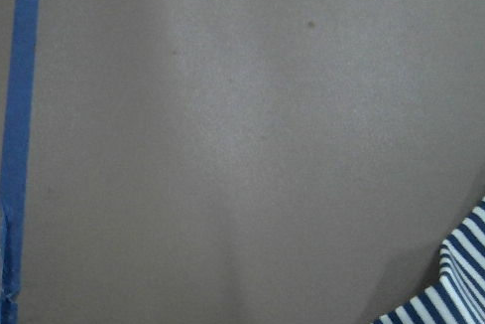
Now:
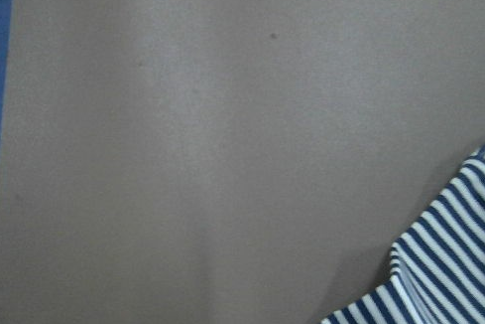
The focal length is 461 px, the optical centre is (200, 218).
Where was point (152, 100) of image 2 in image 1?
[187, 90]
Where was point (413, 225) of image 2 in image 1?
[464, 221]
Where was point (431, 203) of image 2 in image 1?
[483, 198]
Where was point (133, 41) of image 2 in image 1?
[167, 28]
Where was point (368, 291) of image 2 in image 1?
[416, 293]
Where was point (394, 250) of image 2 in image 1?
[444, 248]
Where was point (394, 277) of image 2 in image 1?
[444, 278]
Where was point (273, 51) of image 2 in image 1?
[312, 39]
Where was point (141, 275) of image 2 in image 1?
[178, 273]
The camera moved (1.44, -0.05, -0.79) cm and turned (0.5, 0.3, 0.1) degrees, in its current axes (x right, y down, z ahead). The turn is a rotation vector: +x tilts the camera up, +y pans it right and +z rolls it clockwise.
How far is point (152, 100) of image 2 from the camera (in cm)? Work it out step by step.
In image 1: (187, 90)
Lens distortion: small
Corrected for the turn = (187, 90) rotated by (-0.5, -0.3, -0.1) degrees = (184, 94)
Parallax in x = 184 - 152 = 32 px
Pixels from centre = 184 - 200 = -16 px
Depth = (focal length * move right - pixels from centre * move ahead) / parallax = (461 * 1.44 - (-16) * (-0.79)) / 32 = (663.84 - 12.64) / 32 = 651.2 / 32 = 20.4 cm
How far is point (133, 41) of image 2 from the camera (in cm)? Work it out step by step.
In image 1: (167, 28)
Lens distortion: small
Corrected for the turn = (167, 28) rotated by (-0.5, -0.3, -0.1) degrees = (164, 33)
Parallax in x = 164 - 133 = 31 px
Pixels from centre = 164 - 200 = -36 px
Depth = (focal length * move right - pixels from centre * move ahead) / parallax = (461 * 1.44 - (-36) * (-0.79)) / 31 = (663.84 - 28.44) / 31 = 635.4 / 31 = 20.5 cm
